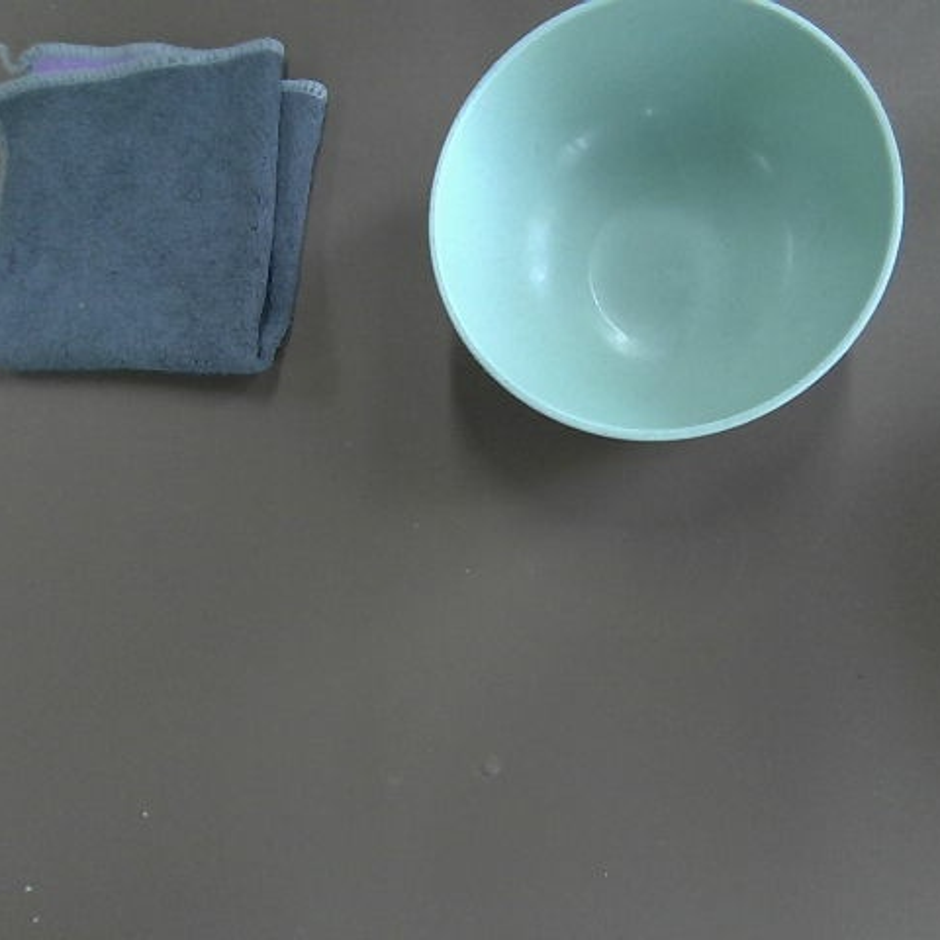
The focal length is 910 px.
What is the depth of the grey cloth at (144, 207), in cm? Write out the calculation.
True size ≈ 12.9 cm
Edge pixels: (142, 44), (147, 369)
Size in pixels = √((147 − 142)² + (369 − 44)²) = 325 px
Distance = focal length × true size ÷ size in pixels = 910 × 12.9 ÷ 325 = 36.1 cm
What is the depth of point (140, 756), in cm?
32.8
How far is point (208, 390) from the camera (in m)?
0.34
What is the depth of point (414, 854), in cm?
30.8
